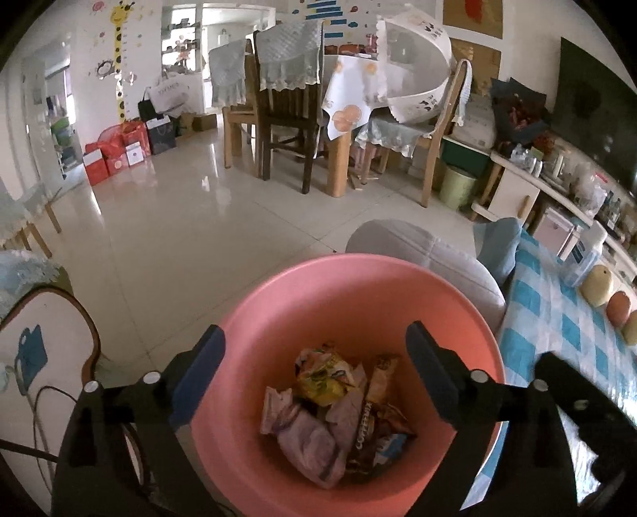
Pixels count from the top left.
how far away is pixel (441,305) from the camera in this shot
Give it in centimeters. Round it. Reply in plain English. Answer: In this image, the depth of pixel (441,305) is roughly 19 cm.
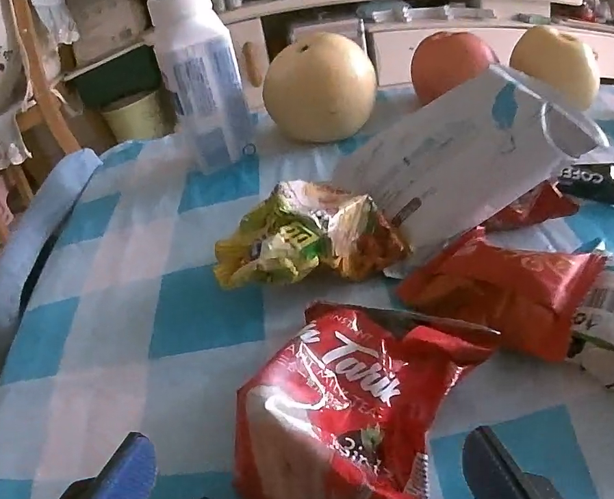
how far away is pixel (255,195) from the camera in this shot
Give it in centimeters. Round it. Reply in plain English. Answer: In this image, the depth of pixel (255,195) is roughly 26 cm.
